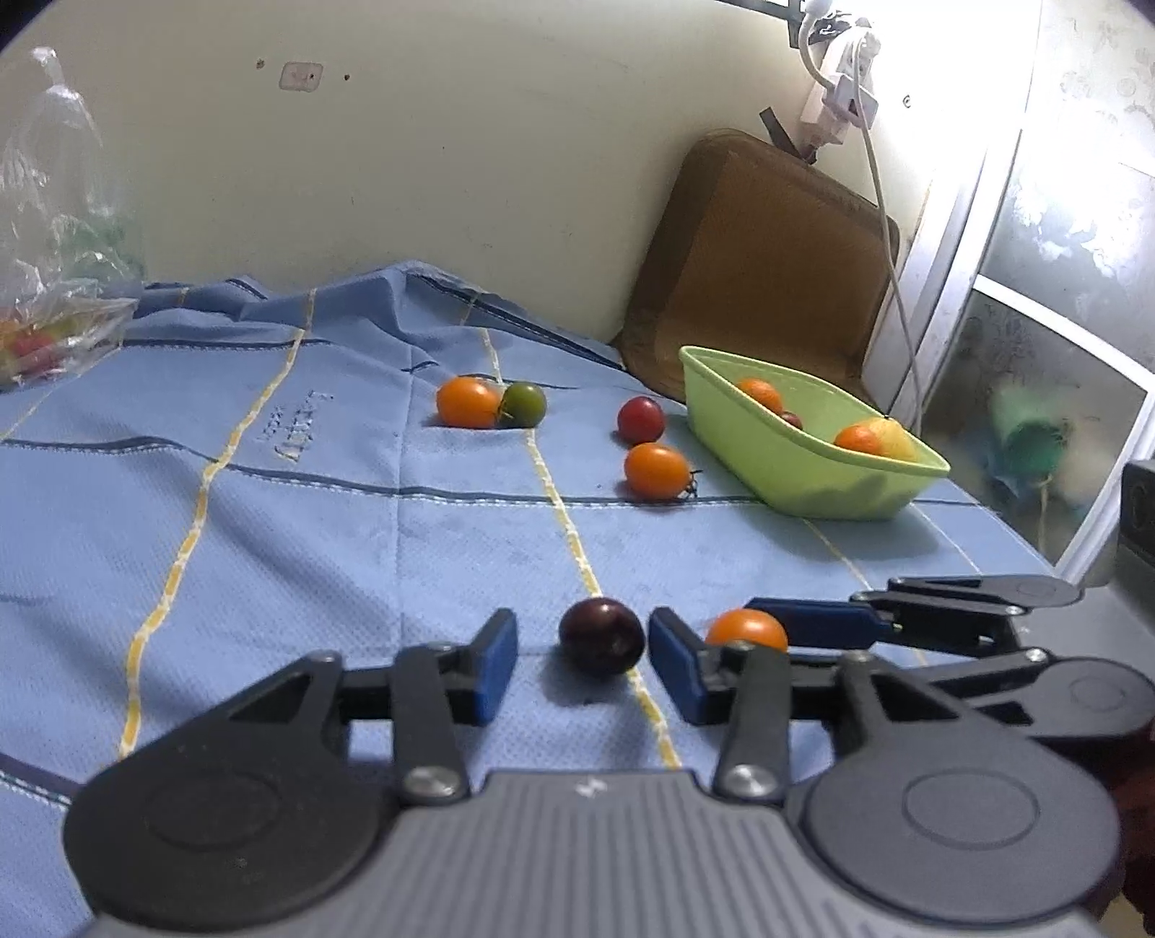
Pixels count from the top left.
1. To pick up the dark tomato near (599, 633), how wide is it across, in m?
0.026 meters
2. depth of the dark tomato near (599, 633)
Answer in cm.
15.0 centimeters
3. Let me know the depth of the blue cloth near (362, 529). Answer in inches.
7.6 inches
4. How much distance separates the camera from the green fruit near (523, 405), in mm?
298 millimeters
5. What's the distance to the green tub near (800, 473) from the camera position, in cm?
28.2 centimeters
